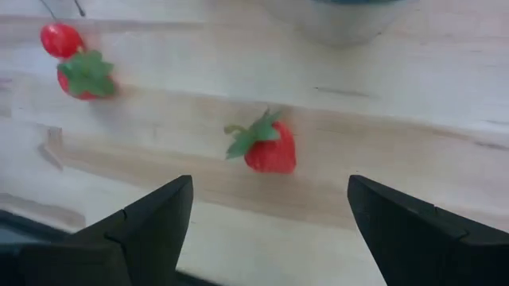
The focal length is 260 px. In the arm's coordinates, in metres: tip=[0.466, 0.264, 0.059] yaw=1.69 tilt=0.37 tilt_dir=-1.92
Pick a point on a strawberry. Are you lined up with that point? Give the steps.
Strawberry: pixel (270, 147)
Spot straight below the gripper: (300, 155)
Gap right in the picture ≈ -0.013 m
Gap up in the picture ≈ 0.010 m
Picture right, in the arm's axes = (cos(yaw), sin(yaw)) = (cos(1.69), sin(1.69)) = (-0.119, 0.993)
Picture up, in the arm's axes = (-sin(yaw), cos(yaw)) = (-0.993, -0.119)
Move = gap right · picture right + gap up · picture up = -0.013 · (-0.119, 0.993) + 0.010 · (-0.993, -0.119) = (-0.008, -0.014) m
New position = tip + move = (0.466, 0.264) + (-0.008, -0.014) = (0.458, 0.250) m
Distance to move = √((-0.008)² + (-0.014)²) = 0.016 m
Lined up (within 0.02 m)? 0.016 < 0.02, so yes
